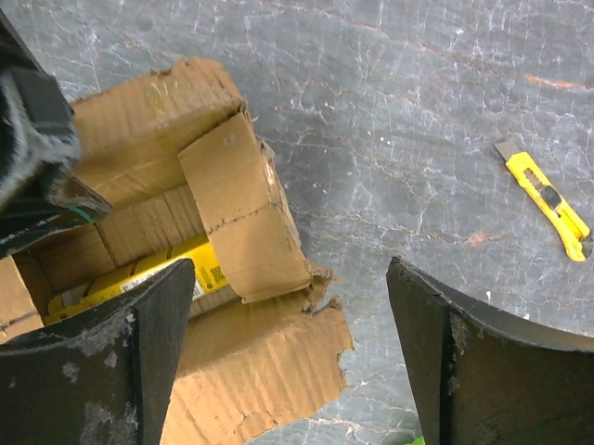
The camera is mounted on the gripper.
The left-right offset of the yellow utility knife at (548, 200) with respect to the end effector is 0.248 m to the right.
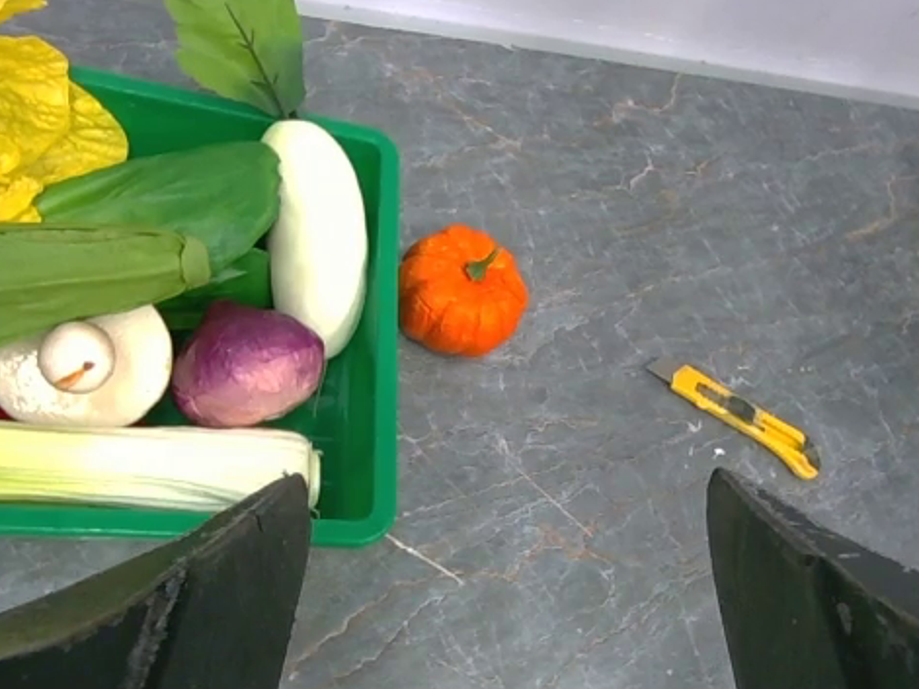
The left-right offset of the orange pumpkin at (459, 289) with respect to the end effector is 0.030 m to the left.
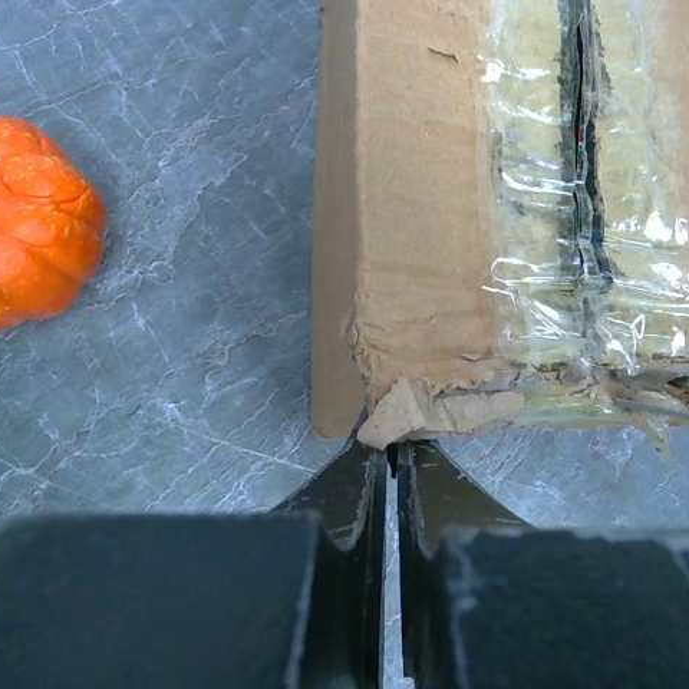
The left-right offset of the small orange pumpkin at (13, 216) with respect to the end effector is 0.124 m to the left.
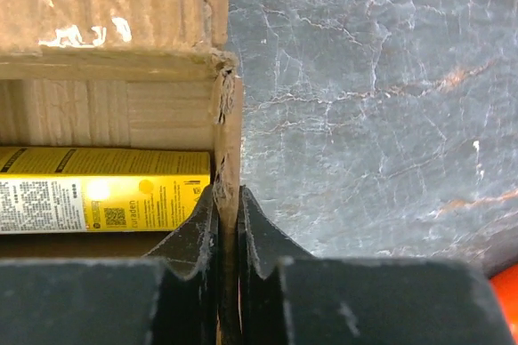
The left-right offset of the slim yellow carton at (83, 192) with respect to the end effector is 0.081 m to the left.
